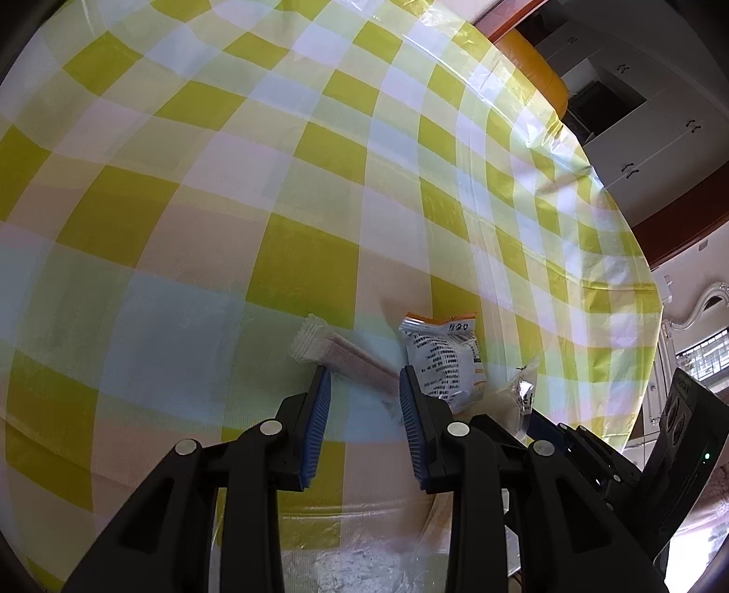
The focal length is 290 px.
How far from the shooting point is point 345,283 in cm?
15.6

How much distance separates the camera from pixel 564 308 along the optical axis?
328mm

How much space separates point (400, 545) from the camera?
0.108 meters

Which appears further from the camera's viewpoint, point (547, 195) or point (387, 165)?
point (547, 195)

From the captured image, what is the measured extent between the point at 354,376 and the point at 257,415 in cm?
5.0

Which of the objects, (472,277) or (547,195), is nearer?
(472,277)

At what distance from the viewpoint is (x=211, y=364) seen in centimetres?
10.4

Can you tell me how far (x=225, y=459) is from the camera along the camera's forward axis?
6.3cm

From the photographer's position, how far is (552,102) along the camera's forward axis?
918 millimetres

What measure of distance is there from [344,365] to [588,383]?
0.401m

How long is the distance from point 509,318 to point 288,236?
202mm

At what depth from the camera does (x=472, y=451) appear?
0.205 ft

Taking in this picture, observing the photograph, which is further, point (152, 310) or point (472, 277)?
point (472, 277)

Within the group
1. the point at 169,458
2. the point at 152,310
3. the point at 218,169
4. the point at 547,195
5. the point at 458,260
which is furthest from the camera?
the point at 547,195

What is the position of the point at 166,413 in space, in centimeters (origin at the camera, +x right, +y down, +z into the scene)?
(-7.9, 4.6, 8.6)

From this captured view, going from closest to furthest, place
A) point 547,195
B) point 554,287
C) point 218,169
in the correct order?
1. point 218,169
2. point 554,287
3. point 547,195

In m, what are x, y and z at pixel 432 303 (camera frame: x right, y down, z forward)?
(0.046, 0.005, 0.187)

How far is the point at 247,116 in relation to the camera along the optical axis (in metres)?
0.168

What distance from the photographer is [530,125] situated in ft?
1.205

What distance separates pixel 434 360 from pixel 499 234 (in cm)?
21.9

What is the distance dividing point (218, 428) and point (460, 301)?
178mm

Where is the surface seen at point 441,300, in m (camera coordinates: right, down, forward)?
(0.053, 0.002, 0.194)

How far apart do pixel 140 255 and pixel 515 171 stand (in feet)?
1.484
